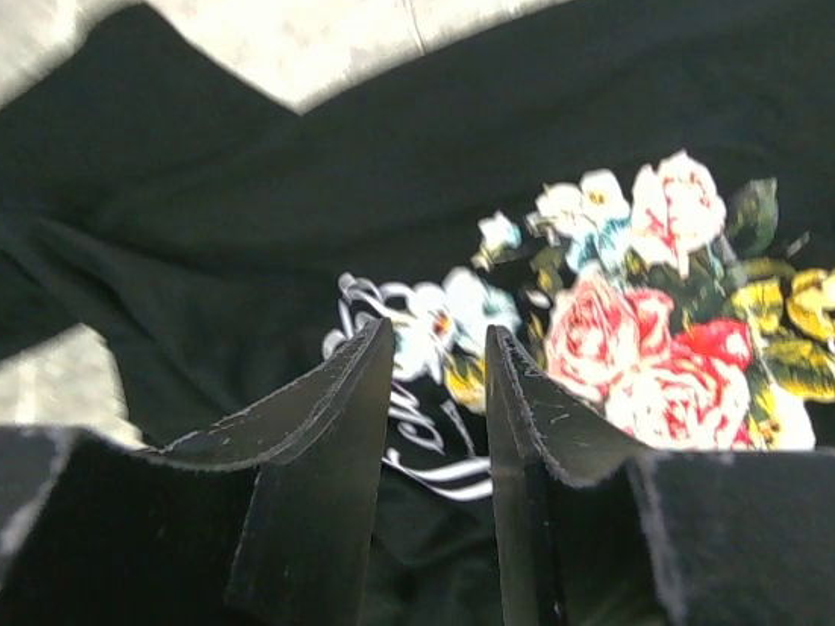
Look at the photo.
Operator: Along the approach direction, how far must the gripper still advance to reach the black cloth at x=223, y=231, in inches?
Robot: 4.7 in along the approach axis.
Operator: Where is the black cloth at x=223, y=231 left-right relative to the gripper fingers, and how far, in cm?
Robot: About 11.5 cm left.
